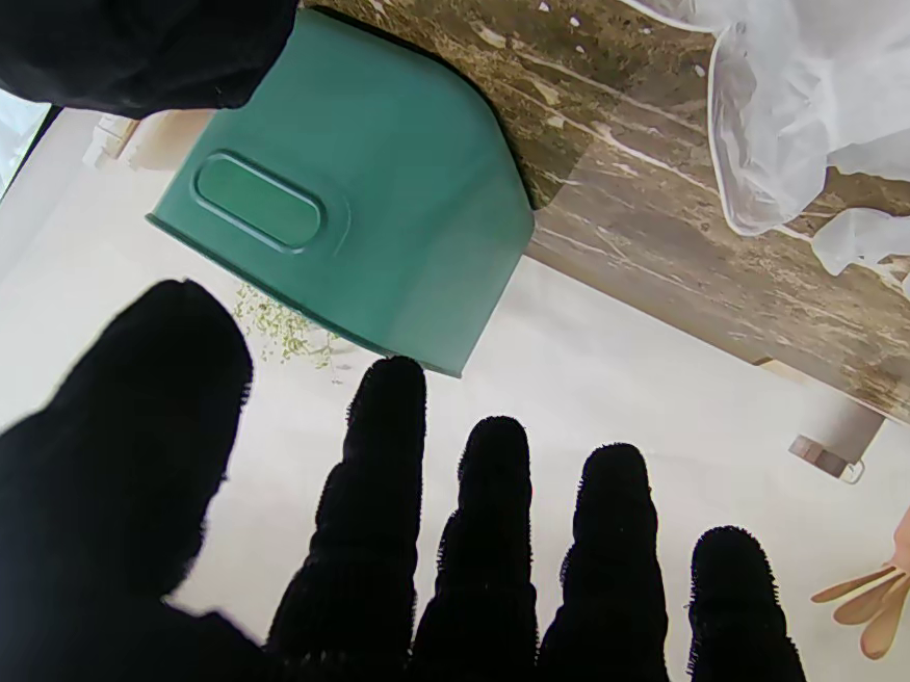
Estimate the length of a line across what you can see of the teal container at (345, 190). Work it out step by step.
Real size ~ 14.2 cm
Edge pixels: (296, 310), (437, 63)
Size in pixels = sqrt((437 - 296)**2 + (310 - 63)**2) = 284 px
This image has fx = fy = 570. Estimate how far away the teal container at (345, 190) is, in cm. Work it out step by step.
Distance = focal length * real size / size in pixels = 570 * 14.2 / 284 = 28.5 cm
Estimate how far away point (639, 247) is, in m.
0.40
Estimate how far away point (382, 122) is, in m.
0.28
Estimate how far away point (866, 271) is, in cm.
25.1
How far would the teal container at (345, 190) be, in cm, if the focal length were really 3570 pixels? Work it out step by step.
Distance = focal length * real size / size in pixels = 3570 * 14.2 / 284 = 178.5 cm
